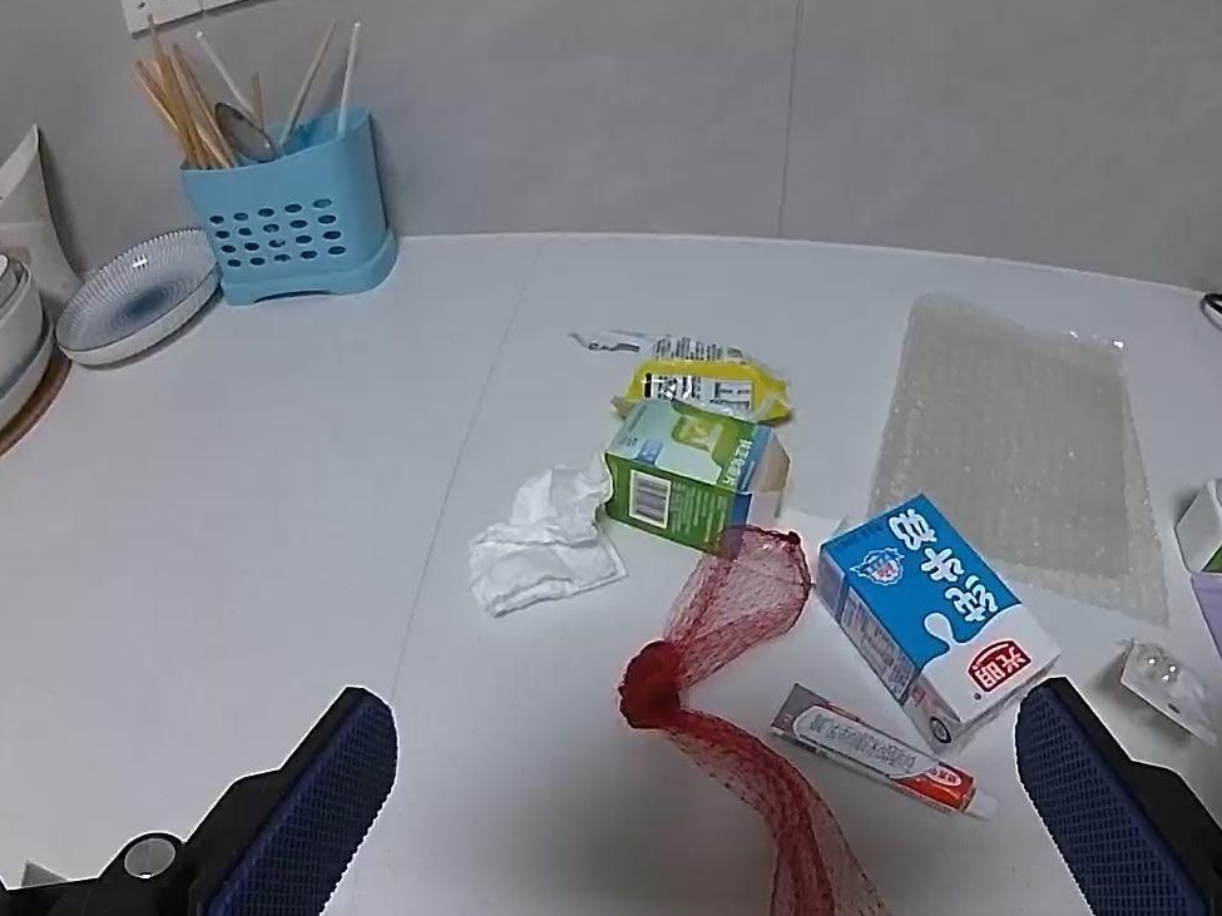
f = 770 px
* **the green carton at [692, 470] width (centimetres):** 8.9
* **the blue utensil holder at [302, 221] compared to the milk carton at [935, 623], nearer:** milk carton
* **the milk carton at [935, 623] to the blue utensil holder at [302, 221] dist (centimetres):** 51.8
